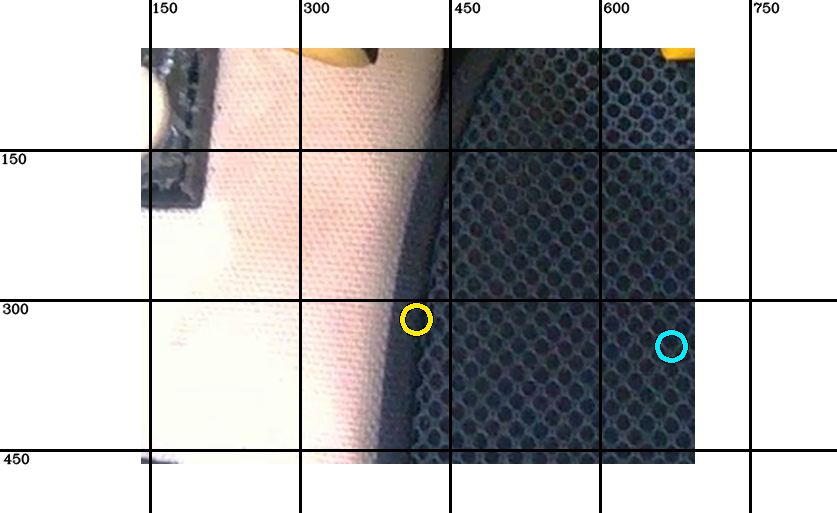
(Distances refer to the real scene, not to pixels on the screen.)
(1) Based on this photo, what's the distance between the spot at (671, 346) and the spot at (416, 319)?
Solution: My estimate is 1.2 inches.
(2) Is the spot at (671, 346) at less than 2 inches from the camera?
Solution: no
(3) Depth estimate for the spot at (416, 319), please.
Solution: About 3.6 inches.
